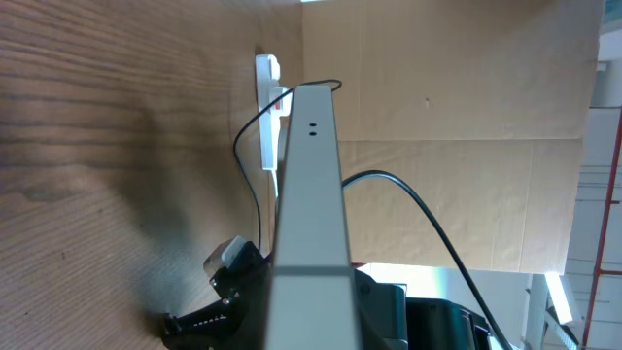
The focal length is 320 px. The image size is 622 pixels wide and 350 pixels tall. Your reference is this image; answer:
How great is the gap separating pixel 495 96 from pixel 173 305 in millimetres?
904

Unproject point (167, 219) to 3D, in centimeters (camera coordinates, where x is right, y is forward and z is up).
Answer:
(-14.5, 31.2, -4.3)

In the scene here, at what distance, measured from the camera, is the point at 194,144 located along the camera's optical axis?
35.9 cm

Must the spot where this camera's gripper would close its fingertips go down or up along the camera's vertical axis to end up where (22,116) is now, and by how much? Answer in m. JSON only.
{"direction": "up", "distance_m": 0.068}

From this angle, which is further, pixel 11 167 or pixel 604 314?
pixel 604 314

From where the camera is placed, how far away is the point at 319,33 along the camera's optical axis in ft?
3.035

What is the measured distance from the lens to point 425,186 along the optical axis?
37.54 inches

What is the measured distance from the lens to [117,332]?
24.8cm

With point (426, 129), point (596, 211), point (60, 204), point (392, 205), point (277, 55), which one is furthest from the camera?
point (596, 211)

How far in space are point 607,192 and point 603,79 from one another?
3.150 ft

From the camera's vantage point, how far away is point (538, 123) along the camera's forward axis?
0.850 meters

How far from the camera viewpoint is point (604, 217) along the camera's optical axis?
2.623 meters

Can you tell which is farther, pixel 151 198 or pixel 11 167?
pixel 151 198

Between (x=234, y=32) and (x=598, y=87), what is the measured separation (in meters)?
3.426

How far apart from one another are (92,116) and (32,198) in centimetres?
7.0

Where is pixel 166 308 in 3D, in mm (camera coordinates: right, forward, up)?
(-145, 310, -131)

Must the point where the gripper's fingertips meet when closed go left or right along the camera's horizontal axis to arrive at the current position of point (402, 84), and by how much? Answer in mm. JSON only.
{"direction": "right", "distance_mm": 256}

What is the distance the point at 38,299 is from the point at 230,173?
28.2 cm

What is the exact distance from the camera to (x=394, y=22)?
0.873m

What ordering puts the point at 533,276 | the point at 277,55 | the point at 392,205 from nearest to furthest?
the point at 277,55 < the point at 392,205 < the point at 533,276

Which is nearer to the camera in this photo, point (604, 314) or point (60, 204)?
point (60, 204)

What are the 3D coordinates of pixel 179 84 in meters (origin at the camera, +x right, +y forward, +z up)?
(-0.140, 0.328, 0.095)

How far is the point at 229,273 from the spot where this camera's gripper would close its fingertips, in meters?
0.181

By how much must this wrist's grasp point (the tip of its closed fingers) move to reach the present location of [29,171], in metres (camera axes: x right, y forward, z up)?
(-0.164, 0.087, 0.036)

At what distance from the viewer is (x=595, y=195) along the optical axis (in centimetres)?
261.9

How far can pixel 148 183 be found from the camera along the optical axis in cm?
28.2

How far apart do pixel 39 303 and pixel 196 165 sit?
19.9 centimetres
